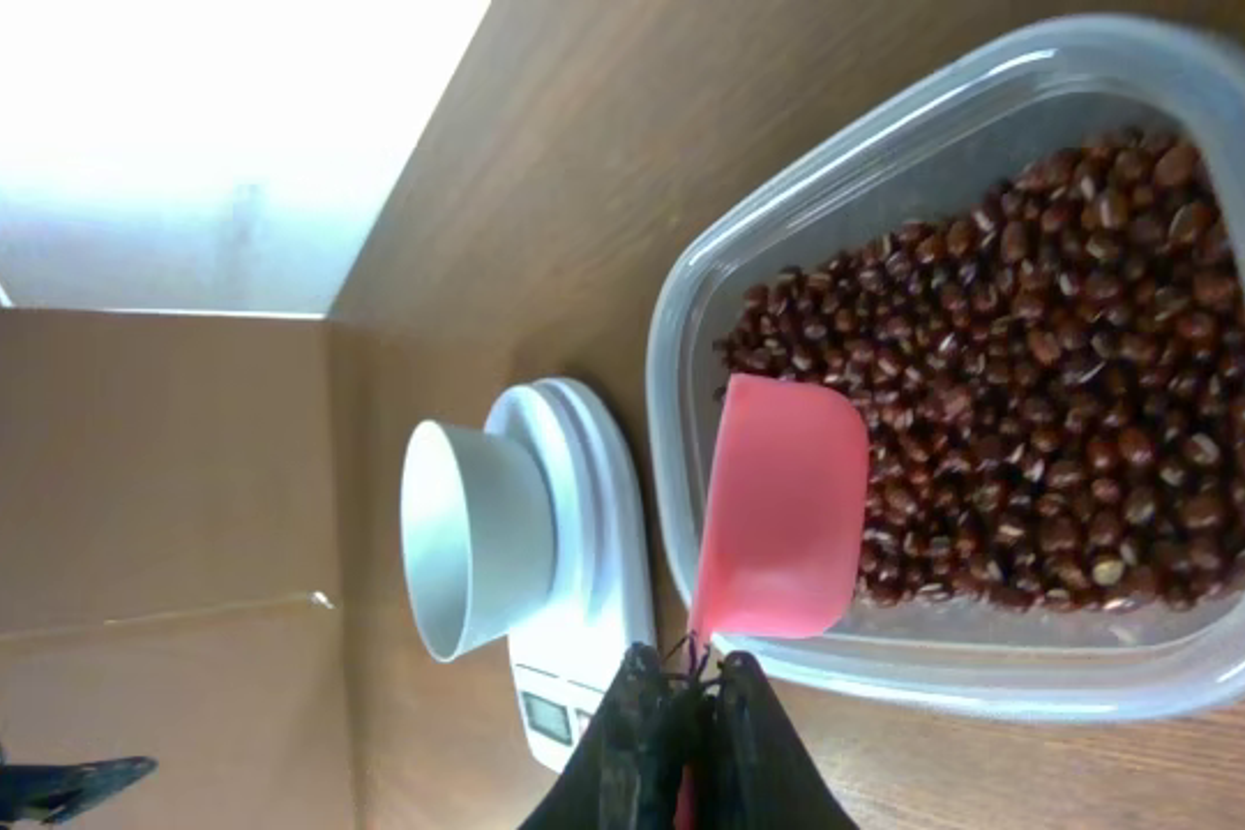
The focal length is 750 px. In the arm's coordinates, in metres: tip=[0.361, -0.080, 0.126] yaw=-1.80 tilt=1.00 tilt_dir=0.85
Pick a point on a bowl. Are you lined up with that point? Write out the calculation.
Bowl: at (1084, 77)
Where the gripper would land, going straight down: (1081, 584)
Offset right in the picture ≈ 0.015 m
Offset up in the picture ≈ 0.088 m
Picture right, in the arm's axes = (cos(yaw), sin(yaw)) = (cos(-1.80), sin(-1.80)) = (-0.227, -0.974)
Picture up, in the arm's axes = (-sin(yaw), cos(yaw)) = (0.974, -0.227)
Move = offset right × picture right + offset up × picture up = 0.015 × (-0.227, -0.974) + 0.088 × (0.974, -0.227) = (0.082, -0.035) m
Goal = tip + move = (0.361, -0.080) + (0.082, -0.035) = (0.443, -0.115) m
Length of the move = √(0.082² + (-0.035)²) = 0.089 m
Lined up (within 0.02 m)? 0.089 ≥ 0.02, so no
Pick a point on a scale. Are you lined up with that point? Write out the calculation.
Scale: at (570, 642)
Where the gripper would land, going straight down: (1081, 584)
Offset right in the picture ≈ -0.272 m
Offset up in the picture ≈ -0.088 m
Picture right, in the arm's axes = (cos(yaw), sin(yaw)) = (cos(-1.80), sin(-1.80)) = (-0.227, -0.974)
Picture up, in the arm's axes = (-sin(yaw), cos(yaw)) = (0.974, -0.227)
Move = offset right × picture right + offset up × picture up = -0.272 × (-0.227, -0.974) + (-0.088) × (0.974, -0.227) = (-0.024, 0.285) m
Goal = tip + move = (0.361, -0.080) + (-0.024, 0.285) = (0.337, 0.205) m
Length of the move = √((-0.024)² + 0.285²) = 0.286 m
Lined up (within 0.02 m)? 0.286 ≥ 0.02, so no
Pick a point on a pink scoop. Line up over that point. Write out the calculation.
Pink scoop: at (787, 494)
Where the gripper would land, going straight down: (1081, 584)
Offset right in the picture ≈ -0.003 m
Offset up in the picture ≈ 0.024 m
Picture right, in the arm's axes = (cos(yaw), sin(yaw)) = (cos(-1.80), sin(-1.80)) = (-0.227, -0.974)
Picture up, in the arm's axes = (-sin(yaw), cos(yaw)) = (0.974, -0.227)
Move = offset right × picture right + offset up × picture up = -0.003 × (-0.227, -0.974) + 0.024 × (0.974, -0.227) = (0.024, -0.003) m
Goal = tip + move = (0.361, -0.080) + (0.024, -0.003) = (0.385, -0.083) m
Length of the move = √(0.024² + (-0.003)²) = 0.024 m
Lined up to begin with (within 0.02 m)? 0.024 ≥ 0.02, so no
